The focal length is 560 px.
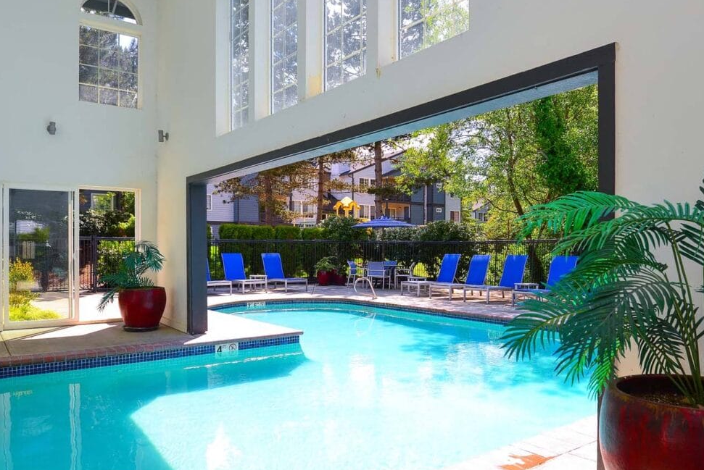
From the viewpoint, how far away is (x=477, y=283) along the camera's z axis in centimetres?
1192

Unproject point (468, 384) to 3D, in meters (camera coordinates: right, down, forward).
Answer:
(1.24, 1.59, 5.88)

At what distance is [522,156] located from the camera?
12.9m

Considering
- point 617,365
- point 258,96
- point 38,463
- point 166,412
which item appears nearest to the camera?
point 617,365

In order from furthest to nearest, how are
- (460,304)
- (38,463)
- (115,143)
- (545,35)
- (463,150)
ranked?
(463,150) > (460,304) > (115,143) > (38,463) > (545,35)

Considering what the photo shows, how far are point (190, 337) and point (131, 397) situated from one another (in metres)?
1.90

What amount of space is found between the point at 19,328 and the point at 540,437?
740 cm

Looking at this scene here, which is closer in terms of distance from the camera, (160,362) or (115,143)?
(160,362)

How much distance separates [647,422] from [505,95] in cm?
202

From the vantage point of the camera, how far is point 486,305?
425 inches

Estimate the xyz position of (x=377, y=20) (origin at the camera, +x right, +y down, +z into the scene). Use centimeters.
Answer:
(20, -164, 439)

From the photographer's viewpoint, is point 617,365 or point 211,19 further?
point 211,19

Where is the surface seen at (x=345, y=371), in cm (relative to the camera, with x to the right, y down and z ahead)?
(-7, 159, 651)

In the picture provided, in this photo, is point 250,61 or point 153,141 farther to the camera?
point 153,141

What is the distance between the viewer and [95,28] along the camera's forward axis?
876cm

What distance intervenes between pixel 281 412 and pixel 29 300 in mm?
5159

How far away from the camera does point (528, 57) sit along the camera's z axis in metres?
3.12

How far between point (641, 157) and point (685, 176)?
0.76 feet

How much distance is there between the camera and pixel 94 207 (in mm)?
13203

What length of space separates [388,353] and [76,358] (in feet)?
12.4

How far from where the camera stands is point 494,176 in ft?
44.4

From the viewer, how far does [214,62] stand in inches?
290

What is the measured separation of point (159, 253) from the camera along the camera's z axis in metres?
8.47
